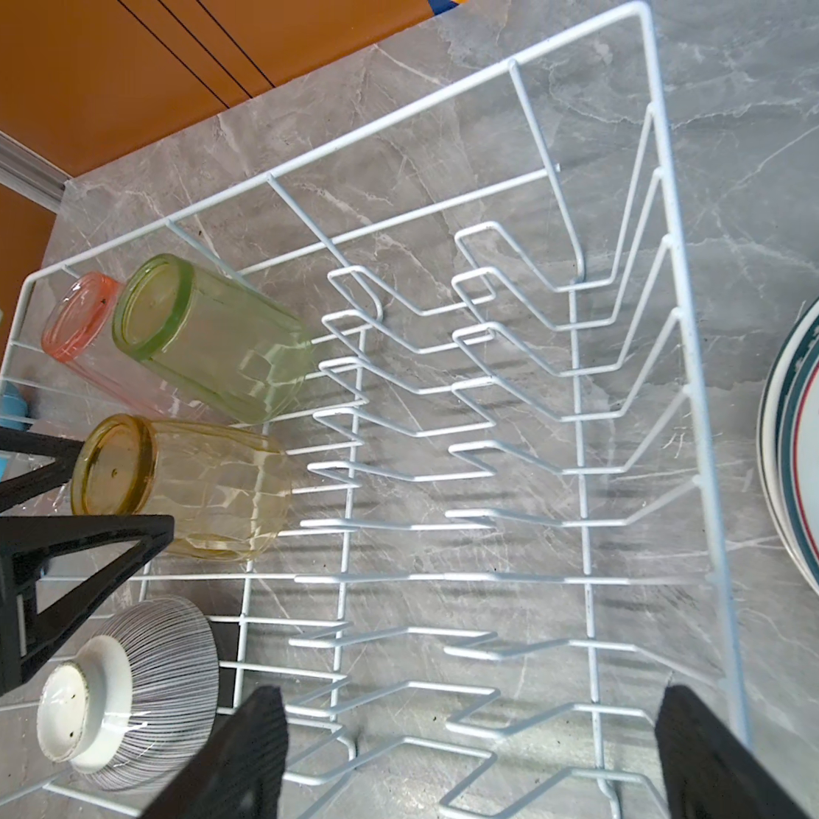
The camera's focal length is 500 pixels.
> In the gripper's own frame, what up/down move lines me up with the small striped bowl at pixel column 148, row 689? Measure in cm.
down: 17.0cm
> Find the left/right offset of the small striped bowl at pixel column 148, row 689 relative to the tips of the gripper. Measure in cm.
left: 19.0cm
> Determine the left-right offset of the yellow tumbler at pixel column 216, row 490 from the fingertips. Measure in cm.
left: 15.1cm
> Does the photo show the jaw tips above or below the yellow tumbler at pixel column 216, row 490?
below
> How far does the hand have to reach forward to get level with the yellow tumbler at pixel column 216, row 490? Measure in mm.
185mm
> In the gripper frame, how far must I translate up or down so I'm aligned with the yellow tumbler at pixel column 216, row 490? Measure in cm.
down: 7.5cm
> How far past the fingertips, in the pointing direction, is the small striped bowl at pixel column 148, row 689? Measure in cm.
13.4cm
